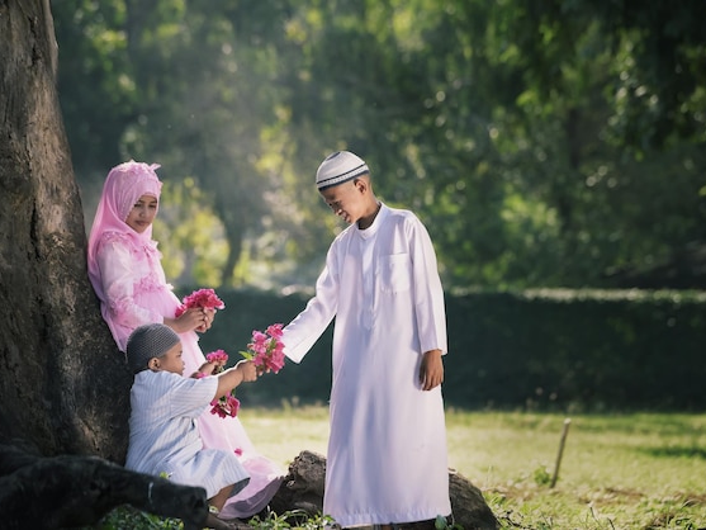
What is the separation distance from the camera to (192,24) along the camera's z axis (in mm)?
38093

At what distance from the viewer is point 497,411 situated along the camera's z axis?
20.3 m

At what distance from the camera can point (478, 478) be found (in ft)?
37.5

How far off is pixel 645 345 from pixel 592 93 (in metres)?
11.6

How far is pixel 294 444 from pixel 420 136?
795 inches

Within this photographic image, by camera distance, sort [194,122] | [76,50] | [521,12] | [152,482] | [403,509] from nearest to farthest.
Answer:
[152,482]
[403,509]
[521,12]
[76,50]
[194,122]

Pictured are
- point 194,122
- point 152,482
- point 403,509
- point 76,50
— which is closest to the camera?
point 152,482

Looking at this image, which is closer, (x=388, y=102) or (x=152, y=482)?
(x=152, y=482)

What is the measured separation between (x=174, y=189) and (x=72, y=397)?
1298 inches

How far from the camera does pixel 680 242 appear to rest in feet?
109

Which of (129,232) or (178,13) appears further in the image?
(178,13)

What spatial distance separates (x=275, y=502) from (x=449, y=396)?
1457 cm

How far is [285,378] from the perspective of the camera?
22094mm

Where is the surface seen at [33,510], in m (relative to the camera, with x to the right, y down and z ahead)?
(-1.41, 1.08, 5.45)

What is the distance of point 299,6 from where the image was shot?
39.3m

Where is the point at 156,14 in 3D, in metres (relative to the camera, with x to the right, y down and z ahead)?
(-5.90, -7.52, 37.13)

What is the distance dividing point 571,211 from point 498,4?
12.5 metres

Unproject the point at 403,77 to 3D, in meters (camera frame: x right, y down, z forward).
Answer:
(1.35, -4.97, 32.80)

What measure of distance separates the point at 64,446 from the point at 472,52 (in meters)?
17.9

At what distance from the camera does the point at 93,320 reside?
7.08 meters

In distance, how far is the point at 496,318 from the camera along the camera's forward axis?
72.3 feet

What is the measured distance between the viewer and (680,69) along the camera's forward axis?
16.0 m

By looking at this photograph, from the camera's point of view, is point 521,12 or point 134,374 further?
point 521,12
